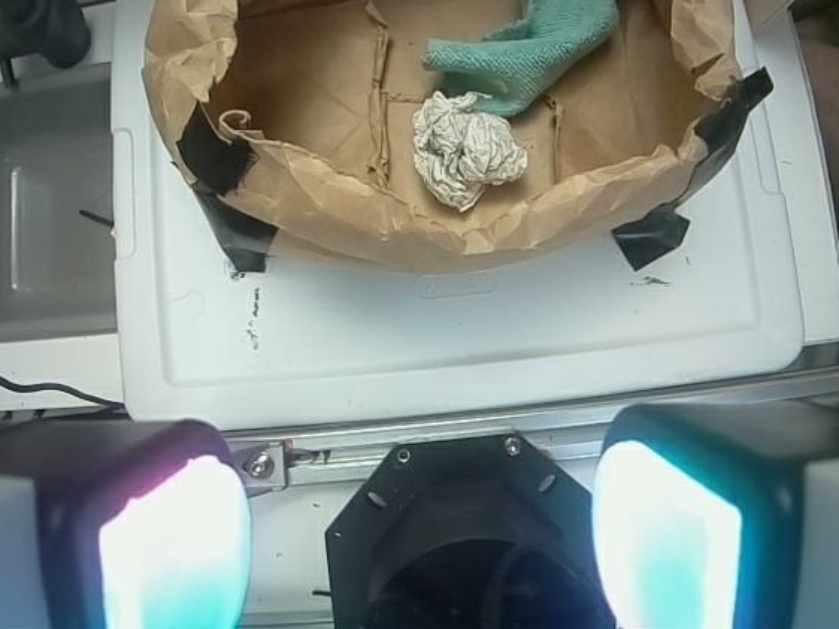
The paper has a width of 5.7 centimeters.
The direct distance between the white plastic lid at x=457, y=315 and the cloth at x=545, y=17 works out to 18.1 centimeters.
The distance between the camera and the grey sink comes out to 36.6 centimeters.
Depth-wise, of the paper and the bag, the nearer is the bag.
